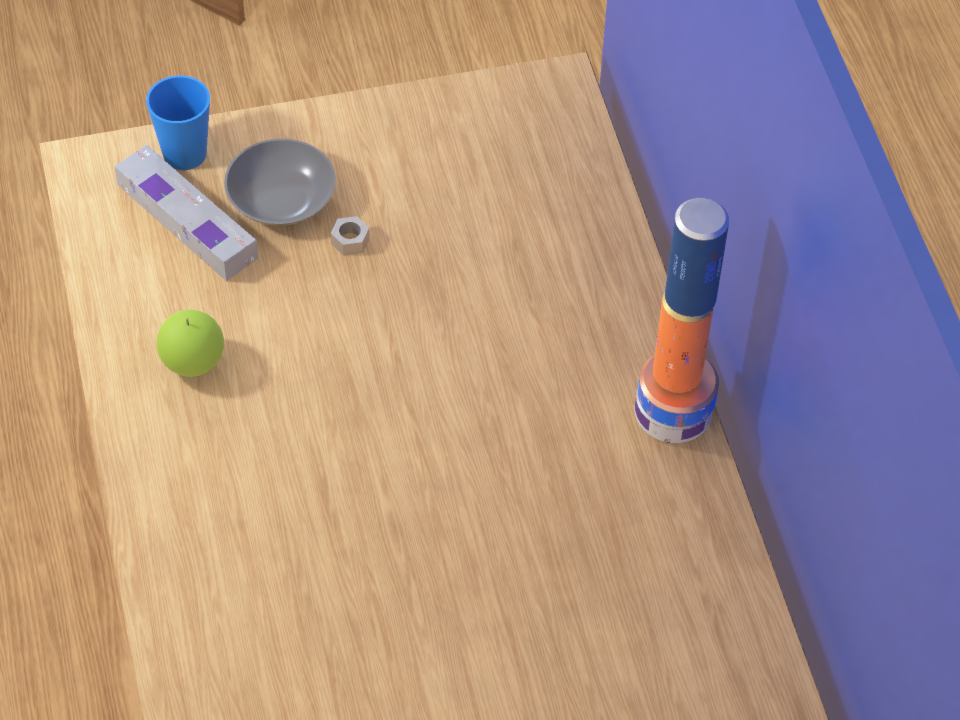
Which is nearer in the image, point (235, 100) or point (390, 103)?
point (390, 103)

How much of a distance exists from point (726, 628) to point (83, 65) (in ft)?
5.708

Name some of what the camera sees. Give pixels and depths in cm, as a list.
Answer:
- can [696, 257]: 236.2 cm
- bowl [280, 181]: 280.0 cm

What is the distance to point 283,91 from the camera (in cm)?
375.3

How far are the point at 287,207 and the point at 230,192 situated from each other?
6.8 centimetres

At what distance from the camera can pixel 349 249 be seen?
2.736 metres

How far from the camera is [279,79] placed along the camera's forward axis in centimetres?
376.8

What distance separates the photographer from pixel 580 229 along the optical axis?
2772mm

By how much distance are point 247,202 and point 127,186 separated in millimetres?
140

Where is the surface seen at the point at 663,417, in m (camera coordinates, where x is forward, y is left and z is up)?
(2.558, -0.195, -0.061)

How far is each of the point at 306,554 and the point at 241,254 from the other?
0.387m

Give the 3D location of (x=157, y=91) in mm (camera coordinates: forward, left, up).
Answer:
(2768, 372, 309)

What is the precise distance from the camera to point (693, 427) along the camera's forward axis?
2.578 m

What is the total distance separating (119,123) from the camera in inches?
145.99

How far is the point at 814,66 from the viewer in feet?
7.061

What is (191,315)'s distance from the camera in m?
2.607

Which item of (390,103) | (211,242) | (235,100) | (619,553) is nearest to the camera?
(619,553)

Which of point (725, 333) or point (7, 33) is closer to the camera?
point (725, 333)
